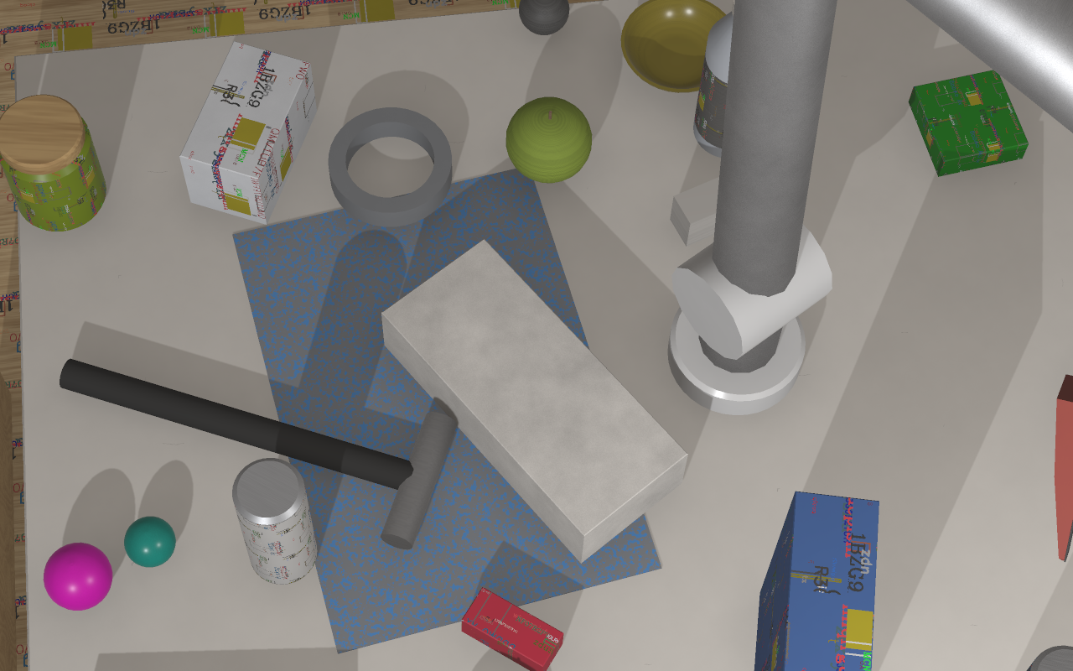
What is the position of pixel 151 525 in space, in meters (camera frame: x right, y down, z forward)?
(-0.298, 0.147, 1.604)

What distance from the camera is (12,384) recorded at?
8.078ft

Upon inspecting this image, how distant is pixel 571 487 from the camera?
1600 millimetres

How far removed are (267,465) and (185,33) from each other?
50.97 inches

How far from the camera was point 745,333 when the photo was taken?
5.133ft

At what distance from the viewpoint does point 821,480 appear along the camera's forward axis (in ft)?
5.50

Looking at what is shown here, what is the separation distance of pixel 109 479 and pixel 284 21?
1169mm

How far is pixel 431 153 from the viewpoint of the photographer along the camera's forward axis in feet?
5.88

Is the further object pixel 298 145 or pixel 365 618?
pixel 298 145

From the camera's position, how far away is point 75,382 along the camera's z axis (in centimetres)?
167.3

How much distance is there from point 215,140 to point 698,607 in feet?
1.81

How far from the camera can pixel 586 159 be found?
1767mm

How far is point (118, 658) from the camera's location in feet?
5.23

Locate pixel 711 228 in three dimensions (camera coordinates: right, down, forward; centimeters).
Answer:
(14.8, -9.1, 176.2)

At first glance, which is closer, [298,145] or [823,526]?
[823,526]

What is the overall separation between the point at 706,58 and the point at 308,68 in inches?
13.20

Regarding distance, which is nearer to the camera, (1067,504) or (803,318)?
(1067,504)
